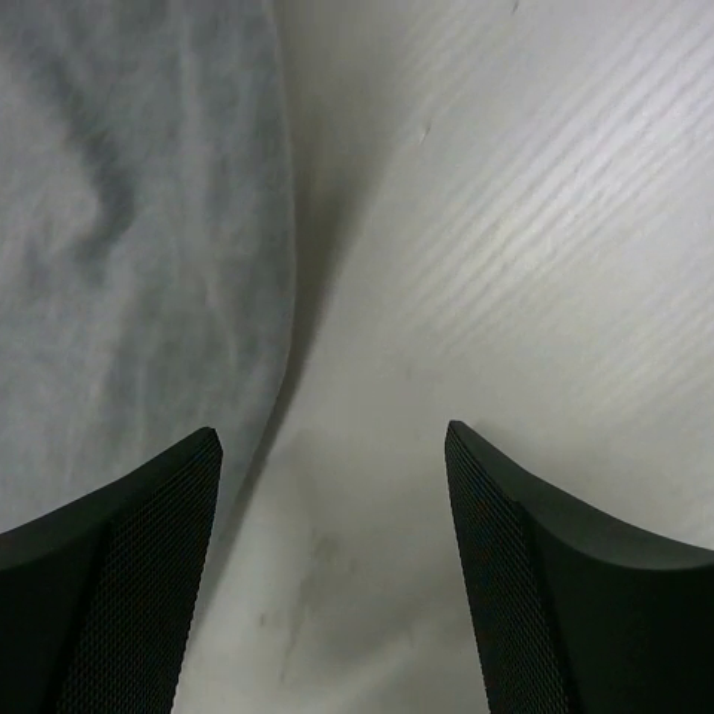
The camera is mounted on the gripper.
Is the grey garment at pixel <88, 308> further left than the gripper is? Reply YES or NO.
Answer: YES.
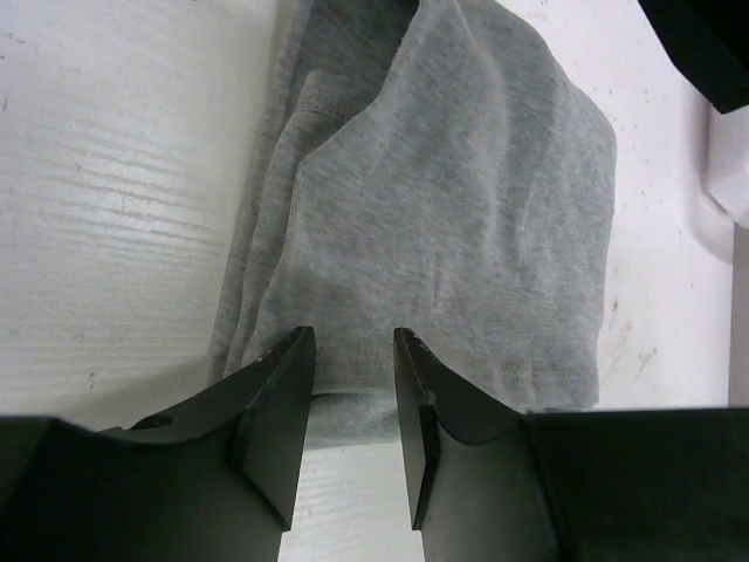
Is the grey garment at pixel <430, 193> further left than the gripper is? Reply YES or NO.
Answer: NO.
